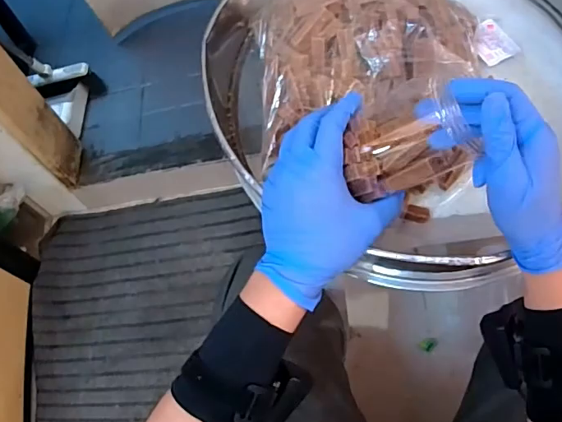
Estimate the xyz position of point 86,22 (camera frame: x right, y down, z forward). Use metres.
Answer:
(-0.573, -0.569, 1.349)

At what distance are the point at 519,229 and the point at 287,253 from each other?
170mm

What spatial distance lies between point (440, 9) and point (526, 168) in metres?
0.240

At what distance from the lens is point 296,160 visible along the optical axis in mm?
379

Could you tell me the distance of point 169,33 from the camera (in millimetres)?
1217

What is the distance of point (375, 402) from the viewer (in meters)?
0.956

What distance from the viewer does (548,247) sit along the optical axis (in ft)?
1.051

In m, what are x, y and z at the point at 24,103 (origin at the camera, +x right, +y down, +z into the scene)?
(-0.504, -0.219, 0.890)

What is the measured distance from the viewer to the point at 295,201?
37.6 cm

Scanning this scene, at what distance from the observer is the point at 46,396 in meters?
1.012

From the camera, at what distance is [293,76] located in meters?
0.441

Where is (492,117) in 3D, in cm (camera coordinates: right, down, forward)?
(13.4, -6.1, 29.8)

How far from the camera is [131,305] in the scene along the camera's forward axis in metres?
1.062

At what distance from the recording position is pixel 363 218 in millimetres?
384
